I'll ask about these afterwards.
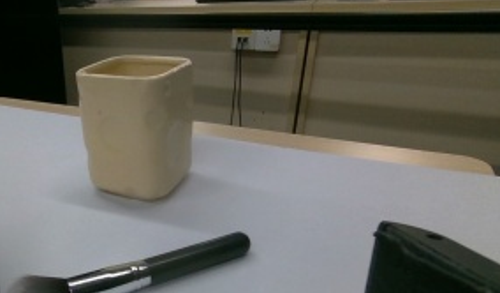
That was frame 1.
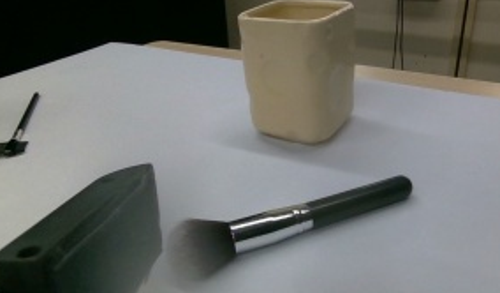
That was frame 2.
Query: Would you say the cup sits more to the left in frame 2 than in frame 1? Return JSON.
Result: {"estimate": "no"}
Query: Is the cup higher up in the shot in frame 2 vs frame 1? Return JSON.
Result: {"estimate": "yes"}
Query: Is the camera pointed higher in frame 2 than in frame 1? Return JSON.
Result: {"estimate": "no"}
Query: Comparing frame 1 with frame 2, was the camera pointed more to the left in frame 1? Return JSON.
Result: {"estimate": "no"}
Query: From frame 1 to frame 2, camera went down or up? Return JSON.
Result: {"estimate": "down"}
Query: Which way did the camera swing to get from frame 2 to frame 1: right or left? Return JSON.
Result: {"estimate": "right"}
